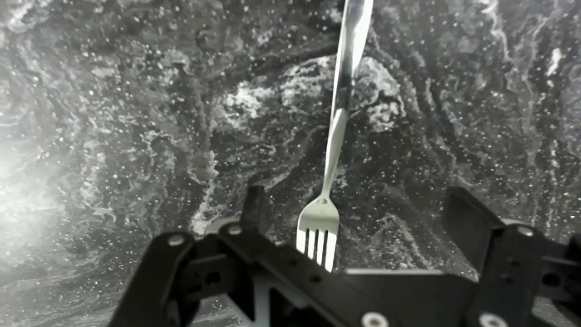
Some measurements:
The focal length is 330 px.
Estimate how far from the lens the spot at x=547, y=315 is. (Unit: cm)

26.7 cm

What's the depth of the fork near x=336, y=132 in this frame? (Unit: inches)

7.3 in

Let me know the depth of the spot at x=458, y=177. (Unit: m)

0.201 m

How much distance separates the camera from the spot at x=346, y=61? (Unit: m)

0.162 m

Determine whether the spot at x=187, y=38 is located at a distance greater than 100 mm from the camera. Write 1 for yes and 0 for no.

1

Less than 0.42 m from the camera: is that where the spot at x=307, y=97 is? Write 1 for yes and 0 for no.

1

